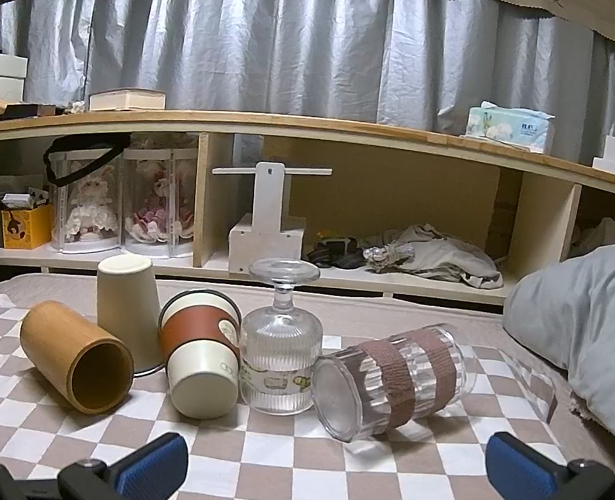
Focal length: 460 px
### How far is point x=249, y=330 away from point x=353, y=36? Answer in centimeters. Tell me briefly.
The real-world distance between point x=249, y=330 and point x=353, y=36 is approximately 88.1 centimetres.

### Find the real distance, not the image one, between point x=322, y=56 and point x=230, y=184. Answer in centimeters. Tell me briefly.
The vector from point x=322, y=56 to point x=230, y=184 has a length of 39.9 centimetres.

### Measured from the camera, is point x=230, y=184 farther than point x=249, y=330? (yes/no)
Yes

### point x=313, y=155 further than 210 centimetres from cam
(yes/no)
No

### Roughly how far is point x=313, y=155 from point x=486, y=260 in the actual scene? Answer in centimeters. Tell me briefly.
The distance separating point x=313, y=155 and point x=486, y=260 is roughly 44.9 centimetres.

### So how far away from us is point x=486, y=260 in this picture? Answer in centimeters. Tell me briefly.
From where the picture was taken, point x=486, y=260 is about 94.9 centimetres away.

